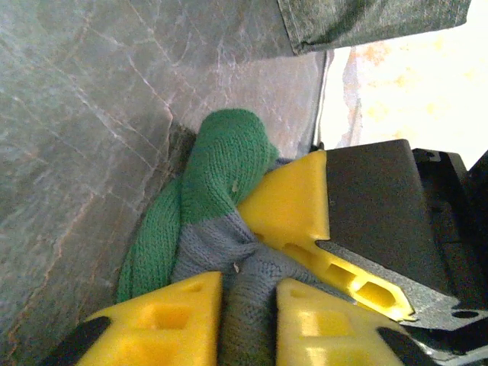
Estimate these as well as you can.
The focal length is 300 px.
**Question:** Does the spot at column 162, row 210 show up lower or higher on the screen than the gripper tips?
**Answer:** Higher.

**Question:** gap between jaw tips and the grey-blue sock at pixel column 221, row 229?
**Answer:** Roughly 0.022 m.

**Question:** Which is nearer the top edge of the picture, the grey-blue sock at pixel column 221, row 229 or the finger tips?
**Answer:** The grey-blue sock at pixel column 221, row 229.

